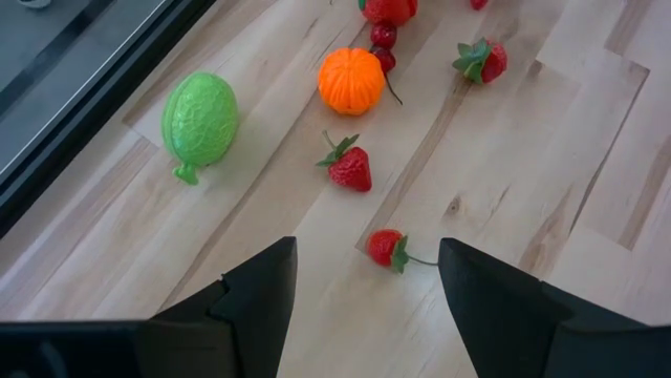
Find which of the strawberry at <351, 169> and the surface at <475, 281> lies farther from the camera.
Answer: The strawberry at <351, 169>
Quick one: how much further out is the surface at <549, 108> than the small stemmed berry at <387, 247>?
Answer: 1.7 inches
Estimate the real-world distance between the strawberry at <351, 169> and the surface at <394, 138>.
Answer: 2.2 inches
